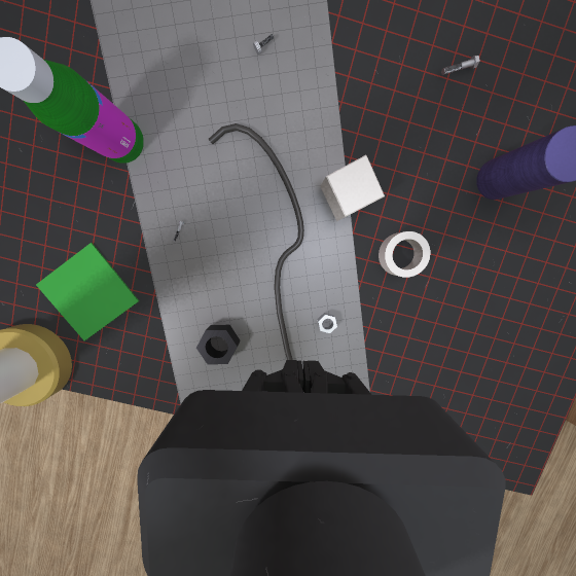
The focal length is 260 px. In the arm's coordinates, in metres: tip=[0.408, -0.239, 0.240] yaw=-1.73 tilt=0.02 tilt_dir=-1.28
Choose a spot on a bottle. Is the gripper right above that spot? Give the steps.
Bottle: at (68, 103)
Spot straight below the gripper: (292, 311)
Error right in the picture ≈ -0.168 m
Error up in the picture ≈ 0.167 m
Picture right, in the arm's axes = (cos(yaw), sin(yaw)) = (cos(-1.73), sin(-1.73)) = (-0.159, -0.987)
Picture up, in the arm's axes = (-sin(yaw), cos(yaw)) = (0.987, -0.159)
Move = error right × picture right + error up × picture up = -0.168 × (-0.159, -0.987) + 0.167 × (0.987, -0.159) = (0.192, 0.139) m
New position = tip + move = (0.408, -0.239) + (0.192, 0.139) = (0.600, -0.100) m
Length of the move = √(0.192² + 0.139²) = 0.237 m
Lined up (within 0.02 m)? 0.237 ≥ 0.02, so no
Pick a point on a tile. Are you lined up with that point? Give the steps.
Tile: at (87, 291)
Spot straight below the gripper: (292, 311)
Error right in the picture ≈ -0.229 m
Error up in the picture ≈ 0.017 m
Picture right, in the arm's axes = (cos(yaw), sin(yaw)) = (cos(-1.73), sin(-1.73)) = (-0.159, -0.987)
Picture up, in the arm's axes = (-sin(yaw), cos(yaw)) = (0.987, -0.159)
Move = error right × picture right + error up × picture up = -0.229 × (-0.159, -0.987) + 0.017 × (0.987, -0.159) = (0.053, 0.223) m
New position = tip + move = (0.408, -0.239) + (0.053, 0.223) = (0.461, -0.016) m
Length of the move = √(0.053² + 0.223²) = 0.229 m
Lined up (within 0.02 m)? 0.229 ≥ 0.02, so no
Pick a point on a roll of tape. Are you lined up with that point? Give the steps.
Roll of tape: at (418, 255)
Spot straight below the gripper: (292, 311)
Error right in the picture ≈ 0.132 m
Error up in the picture ≈ 0.068 m
Picture right, in the arm's axes = (cos(yaw), sin(yaw)) = (cos(-1.73), sin(-1.73)) = (-0.159, -0.987)
Picture up, in the arm's axes = (-sin(yaw), cos(yaw)) = (0.987, -0.159)
Move = error right × picture right + error up × picture up = 0.132 × (-0.159, -0.987) + 0.068 × (0.987, -0.159) = (0.046, -0.141) m
New position = tip + move = (0.408, -0.239) + (0.046, -0.141) = (0.454, -0.380) m
Length of the move = √(0.046² + (-0.141)²) = 0.148 m
Lined up (within 0.02 m)? 0.148 ≥ 0.02, so no
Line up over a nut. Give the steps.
Nut: at (330, 327)
Spot straight below the gripper: (292, 311)
Error right in the picture ≈ 0.042 m
Error up in the picture ≈ -0.017 m
Picture right, in the arm's axes = (cos(yaw), sin(yaw)) = (cos(-1.73), sin(-1.73)) = (-0.159, -0.987)
Picture up, in the arm's axes = (-sin(yaw), cos(yaw)) = (0.987, -0.159)
Move = error right × picture right + error up × picture up = 0.042 × (-0.159, -0.987) + (-0.017) × (0.987, -0.159) = (-0.023, -0.039) m
New position = tip + move = (0.408, -0.239) + (-0.023, -0.039) = (0.385, -0.278) m
Length of the move = √((-0.023)² + (-0.039)²) = 0.045 m
Lined up to begin with (within 0.02 m)? 0.045 ≥ 0.02, so no
